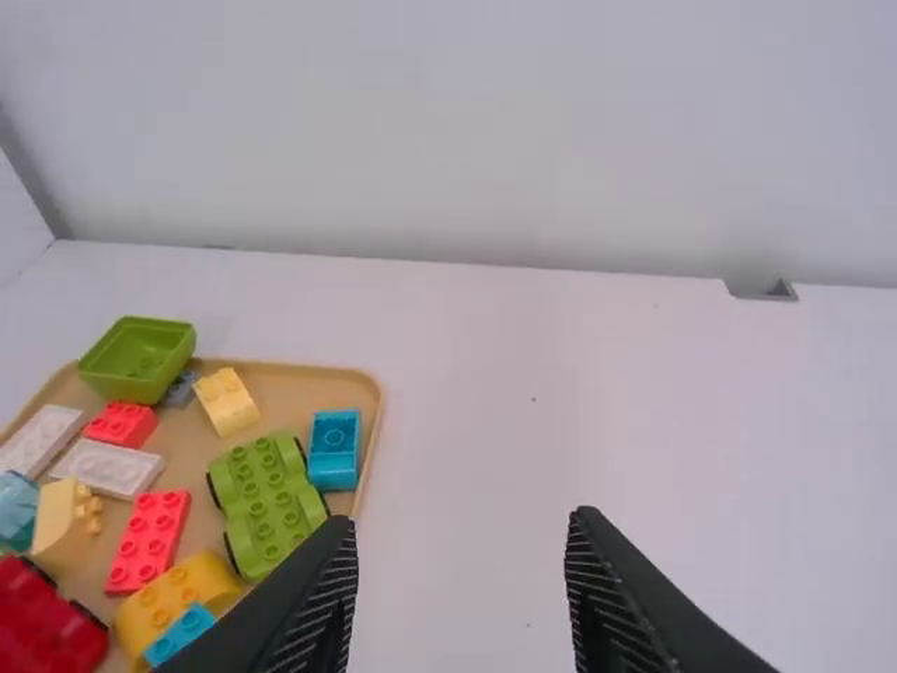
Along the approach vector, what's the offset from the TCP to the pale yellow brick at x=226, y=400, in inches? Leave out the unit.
10.7
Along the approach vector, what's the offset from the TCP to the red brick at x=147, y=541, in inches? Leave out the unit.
6.8
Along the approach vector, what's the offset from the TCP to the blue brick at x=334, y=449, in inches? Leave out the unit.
9.0
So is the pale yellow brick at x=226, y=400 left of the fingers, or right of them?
left
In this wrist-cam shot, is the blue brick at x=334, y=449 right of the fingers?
no
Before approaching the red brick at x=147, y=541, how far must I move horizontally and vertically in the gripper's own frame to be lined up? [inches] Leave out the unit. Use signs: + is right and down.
-7.5, 7.2
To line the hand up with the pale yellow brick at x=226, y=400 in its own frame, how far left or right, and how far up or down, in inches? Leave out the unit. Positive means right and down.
-6.8, 5.6
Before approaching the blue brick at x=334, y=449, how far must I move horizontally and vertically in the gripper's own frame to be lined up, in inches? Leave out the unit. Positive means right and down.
-3.4, 6.1
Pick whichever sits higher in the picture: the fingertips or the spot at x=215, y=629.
the fingertips
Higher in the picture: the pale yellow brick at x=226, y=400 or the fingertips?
the pale yellow brick at x=226, y=400
